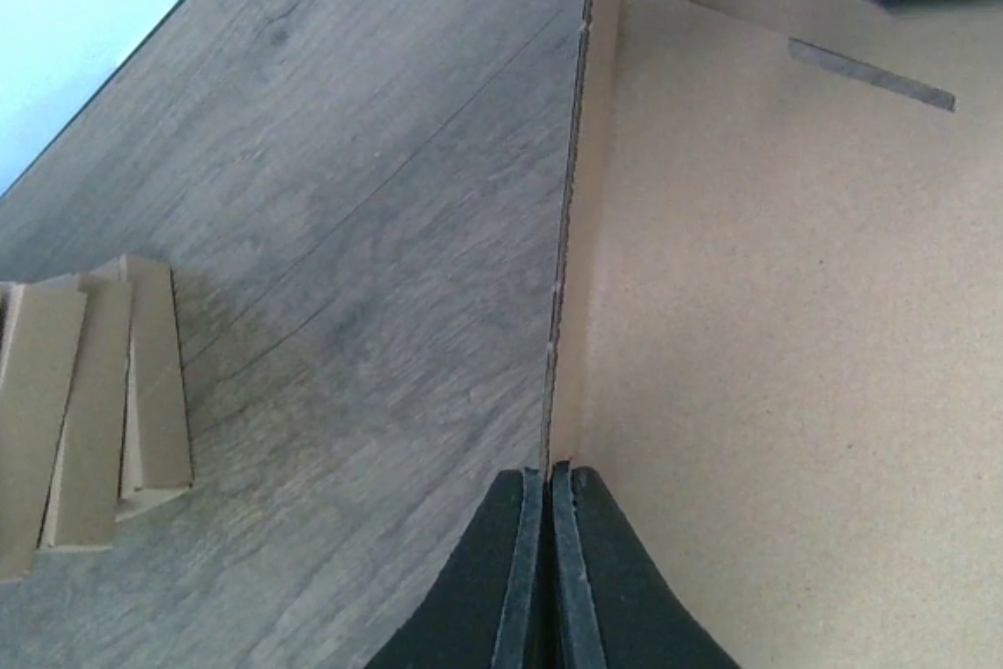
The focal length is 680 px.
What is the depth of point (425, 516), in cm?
30.5
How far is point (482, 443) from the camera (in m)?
0.30
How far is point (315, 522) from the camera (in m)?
0.33
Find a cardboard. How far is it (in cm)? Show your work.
Pixel: (40, 331)
Opposite edges: (6, 581), (46, 288)
Apparent span = √((46 - 6)² + (581 - 288)²) = 296 px
Physical span ≈ 12.8 cm
Depth = focal length × physical span / apparent span = 680 × 12.8 / 296 = 29.4 cm
